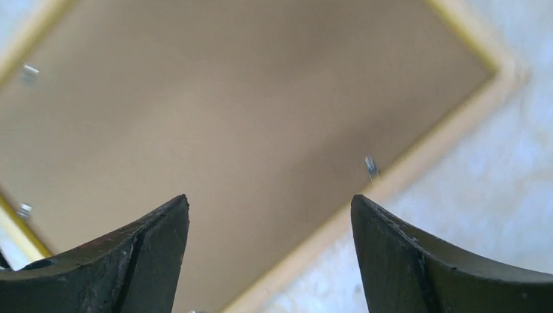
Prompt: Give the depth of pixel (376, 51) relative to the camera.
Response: Approximately 26.6 cm.

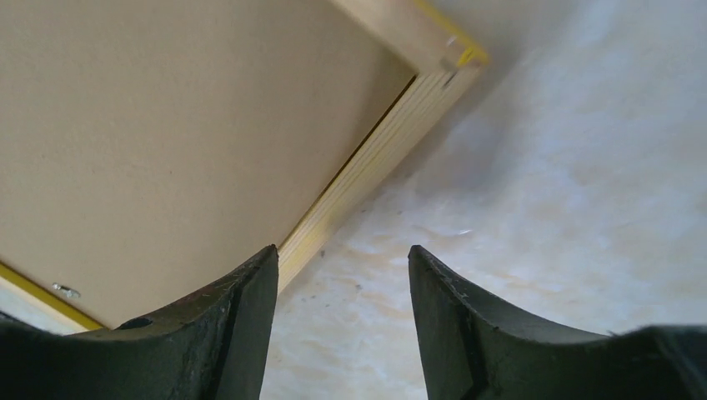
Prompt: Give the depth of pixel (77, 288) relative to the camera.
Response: Approximately 27.6 cm.

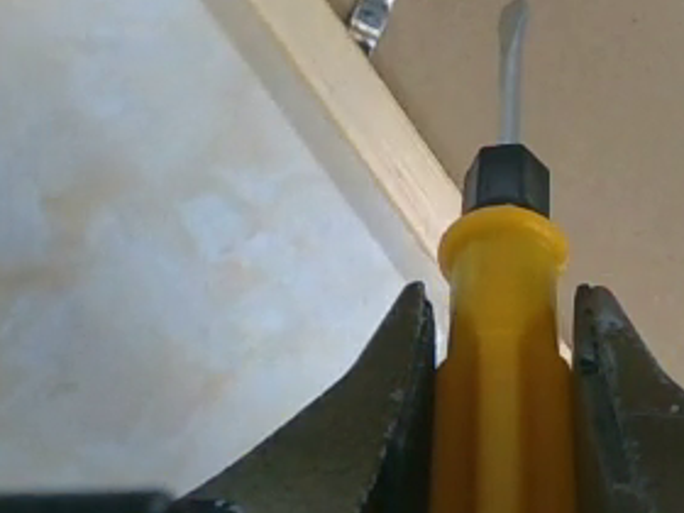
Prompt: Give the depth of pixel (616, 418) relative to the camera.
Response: Approximately 10.0 cm.

